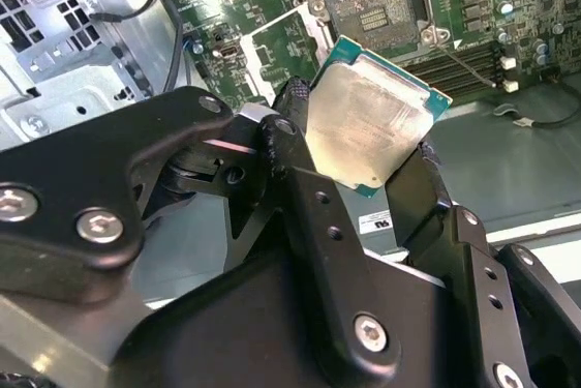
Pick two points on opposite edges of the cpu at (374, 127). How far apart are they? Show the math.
Real size ≈ 4.3 cm
Opposite edges: (310, 90), (413, 151)
Size in the image = sqrt((413 - 310)^2 + (151 - 90)^2) = 120 px
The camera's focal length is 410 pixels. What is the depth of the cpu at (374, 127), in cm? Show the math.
Distance = focal length * real size / size in the image = 410 * 4.3 / 120 = 14.7 cm
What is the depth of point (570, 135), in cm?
27.4
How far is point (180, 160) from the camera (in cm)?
9.9
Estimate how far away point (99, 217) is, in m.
0.061
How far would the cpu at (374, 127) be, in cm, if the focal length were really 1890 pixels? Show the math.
Distance = focal length * real size / size in the image = 1890 * 4.3 / 120 = 67.7 cm
